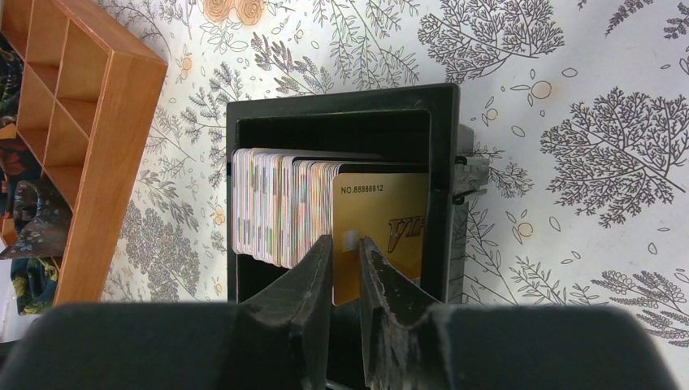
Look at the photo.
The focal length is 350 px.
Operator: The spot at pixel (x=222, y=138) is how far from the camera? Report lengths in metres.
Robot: 0.301 m.
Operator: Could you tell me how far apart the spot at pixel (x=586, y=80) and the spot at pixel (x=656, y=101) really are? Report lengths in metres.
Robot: 0.029 m.
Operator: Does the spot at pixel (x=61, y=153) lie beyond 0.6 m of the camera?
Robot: No.
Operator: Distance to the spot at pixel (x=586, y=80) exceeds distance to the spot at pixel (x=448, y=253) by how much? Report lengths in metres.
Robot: 0.035 m.
